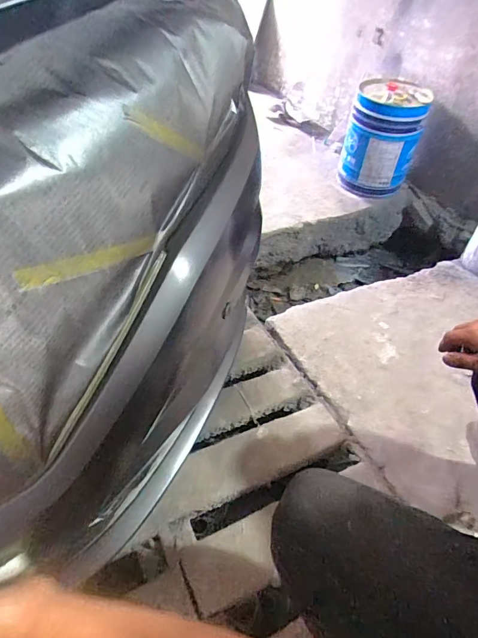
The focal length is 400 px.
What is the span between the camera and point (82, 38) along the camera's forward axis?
1.037 ft

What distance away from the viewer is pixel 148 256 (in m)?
0.37

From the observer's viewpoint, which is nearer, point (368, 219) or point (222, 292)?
point (222, 292)

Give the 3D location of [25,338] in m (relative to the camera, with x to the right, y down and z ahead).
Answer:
(-0.146, 0.013, 0.277)

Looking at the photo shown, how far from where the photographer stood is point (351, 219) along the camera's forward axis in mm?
1629

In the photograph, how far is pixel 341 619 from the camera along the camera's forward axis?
1.387 feet

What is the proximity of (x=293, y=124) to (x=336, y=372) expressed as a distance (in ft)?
5.57

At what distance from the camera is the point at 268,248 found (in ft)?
4.94

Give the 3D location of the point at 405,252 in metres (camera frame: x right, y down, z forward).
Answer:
(0.726, -0.292, 1.763)

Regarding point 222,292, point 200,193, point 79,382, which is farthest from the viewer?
point 222,292

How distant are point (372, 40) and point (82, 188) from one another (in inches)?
81.89

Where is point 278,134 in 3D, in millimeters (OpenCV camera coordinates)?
(214, -992, 2168)

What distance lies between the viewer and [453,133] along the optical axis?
149.9 centimetres

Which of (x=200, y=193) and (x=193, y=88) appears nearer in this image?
(x=193, y=88)

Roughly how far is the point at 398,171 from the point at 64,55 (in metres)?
1.57

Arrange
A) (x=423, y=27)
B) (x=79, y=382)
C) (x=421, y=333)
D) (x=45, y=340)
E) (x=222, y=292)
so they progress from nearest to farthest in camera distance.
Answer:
(x=45, y=340) < (x=79, y=382) < (x=222, y=292) < (x=421, y=333) < (x=423, y=27)

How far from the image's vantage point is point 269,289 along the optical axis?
5.188 feet

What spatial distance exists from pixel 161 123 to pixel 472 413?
3.027 ft

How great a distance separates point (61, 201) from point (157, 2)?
0.823ft

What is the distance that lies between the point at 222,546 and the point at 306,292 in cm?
103.5

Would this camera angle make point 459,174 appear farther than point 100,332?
Yes

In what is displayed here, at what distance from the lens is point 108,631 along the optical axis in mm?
324

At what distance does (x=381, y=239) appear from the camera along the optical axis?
1.75m
